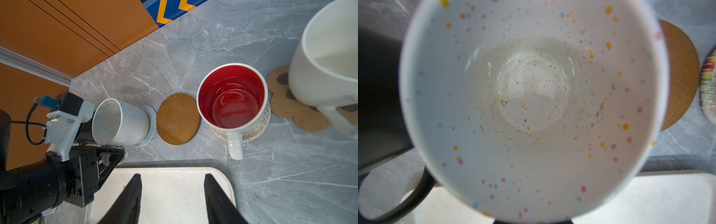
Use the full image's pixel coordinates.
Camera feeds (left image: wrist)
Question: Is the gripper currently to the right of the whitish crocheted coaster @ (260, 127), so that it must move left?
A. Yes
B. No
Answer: B

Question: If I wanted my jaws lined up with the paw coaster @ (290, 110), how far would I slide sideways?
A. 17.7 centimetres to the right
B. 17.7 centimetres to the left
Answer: A

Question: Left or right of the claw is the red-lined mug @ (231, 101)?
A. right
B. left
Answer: A

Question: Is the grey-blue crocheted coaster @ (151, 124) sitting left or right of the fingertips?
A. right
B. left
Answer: B

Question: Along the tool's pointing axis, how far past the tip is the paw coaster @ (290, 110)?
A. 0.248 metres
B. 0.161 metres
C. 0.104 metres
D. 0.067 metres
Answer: C

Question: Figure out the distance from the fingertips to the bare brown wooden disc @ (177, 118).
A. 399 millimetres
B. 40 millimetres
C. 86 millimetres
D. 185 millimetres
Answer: D

